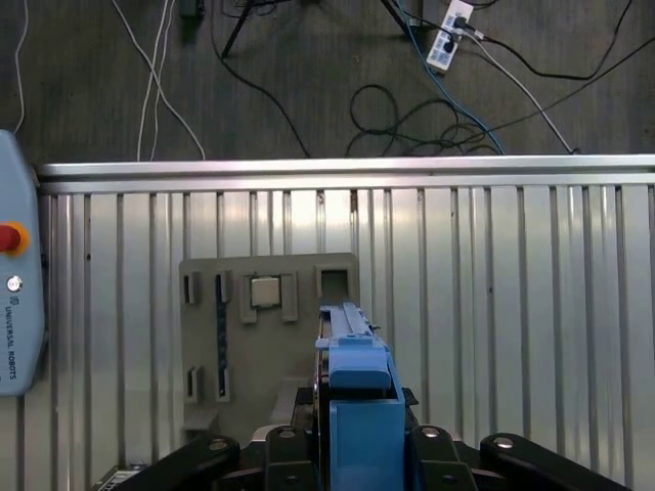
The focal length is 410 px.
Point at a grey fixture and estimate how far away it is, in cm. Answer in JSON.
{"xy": [266, 347], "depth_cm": 46.9}
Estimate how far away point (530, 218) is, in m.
0.485
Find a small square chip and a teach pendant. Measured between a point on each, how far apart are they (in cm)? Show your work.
Small square chip: pixel (266, 294), depth ≈ 46.3 cm
Teach pendant: pixel (15, 296), depth ≈ 44.2 cm
Gap in the image plane ≈ 27.4 cm
Depth gap = 46.3 − 44.2 = 2.1 cm
Distance = √(gap in the image plane² + depth gap²) = √(27.4² + 2.1²) = 27.5 cm
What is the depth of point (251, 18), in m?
1.338
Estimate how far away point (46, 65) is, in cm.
134.3
